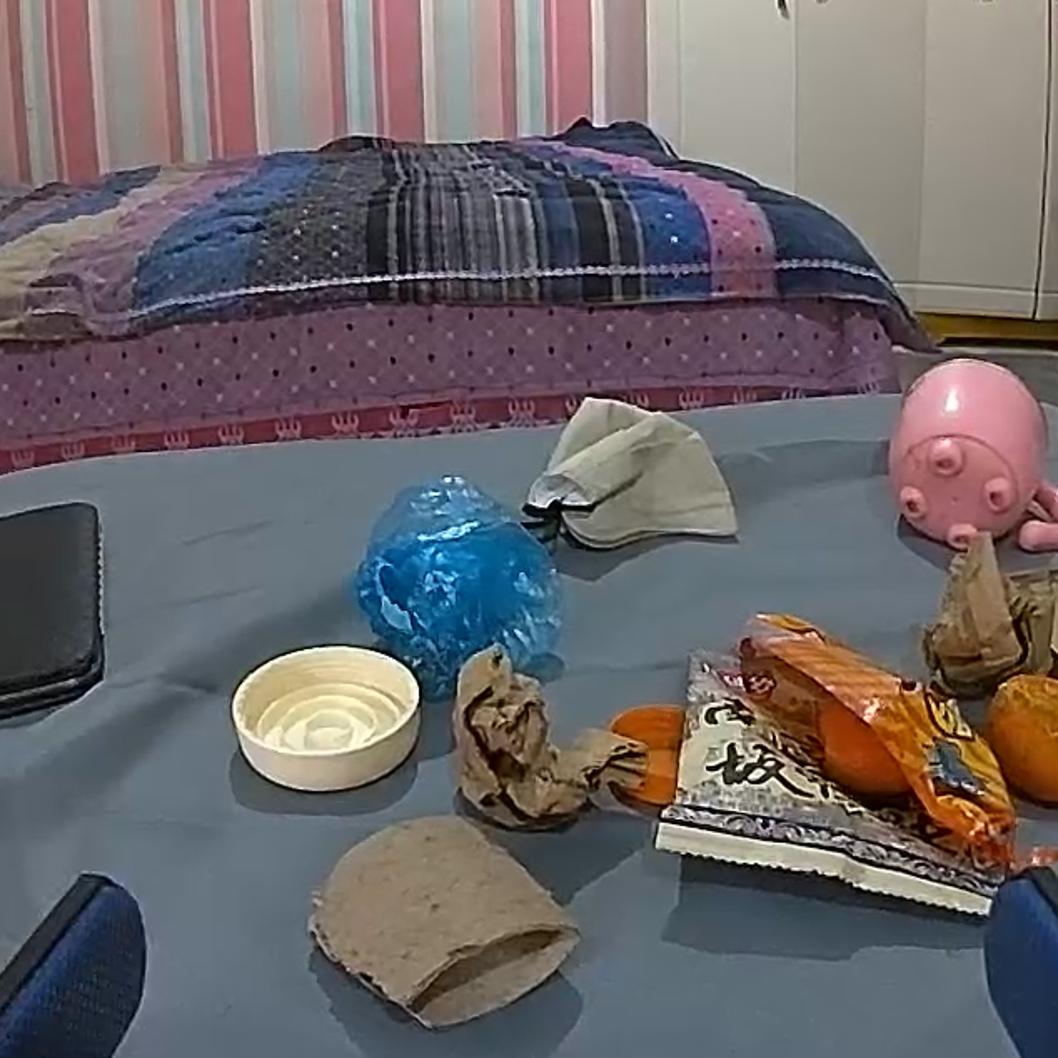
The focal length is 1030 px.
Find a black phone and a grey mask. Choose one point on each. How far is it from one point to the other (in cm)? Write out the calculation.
Black phone: at (10, 616), depth ≈ 37.9 cm
Grey mask: at (644, 479), depth ≈ 46.4 cm
Offset across the image ≈ 26.9 cm
Depth offset = 46.4 − 37.9 = 8.5 cm
Distance = √(offset across the image² + depth offset²) = √(26.9² + 8.5²) = 28.2 cm
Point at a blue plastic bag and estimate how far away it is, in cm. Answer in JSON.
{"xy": [456, 579], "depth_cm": 35.3}
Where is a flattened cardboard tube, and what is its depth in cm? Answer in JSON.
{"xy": [444, 921], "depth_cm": 23.1}
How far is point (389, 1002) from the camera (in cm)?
23.8
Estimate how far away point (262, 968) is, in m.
0.246
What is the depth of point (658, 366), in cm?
130.7
